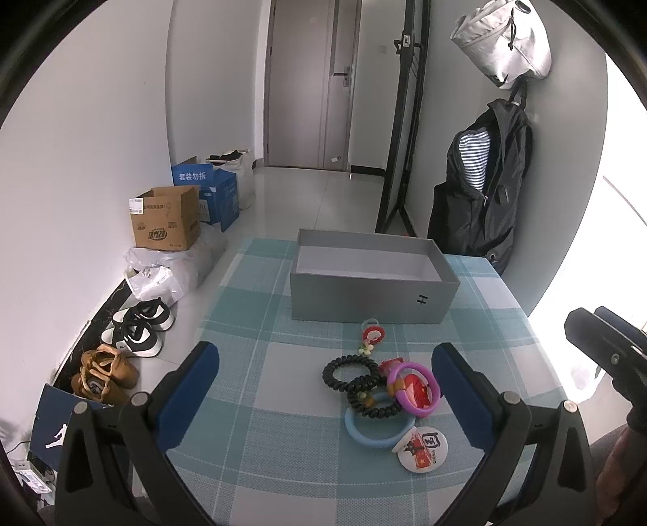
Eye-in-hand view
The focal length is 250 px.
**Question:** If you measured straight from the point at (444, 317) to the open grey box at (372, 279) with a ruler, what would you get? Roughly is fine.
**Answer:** Approximately 13 centimetres

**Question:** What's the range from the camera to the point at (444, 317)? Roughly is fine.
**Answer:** Approximately 28 centimetres

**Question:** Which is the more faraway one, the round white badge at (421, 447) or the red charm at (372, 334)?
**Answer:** The red charm

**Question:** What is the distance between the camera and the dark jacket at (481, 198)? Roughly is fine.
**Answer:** Approximately 42 centimetres

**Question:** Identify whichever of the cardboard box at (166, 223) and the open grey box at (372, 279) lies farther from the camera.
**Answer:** The cardboard box

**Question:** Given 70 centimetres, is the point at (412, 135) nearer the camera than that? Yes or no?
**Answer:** No

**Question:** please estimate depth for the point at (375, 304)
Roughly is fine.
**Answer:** Approximately 25 centimetres

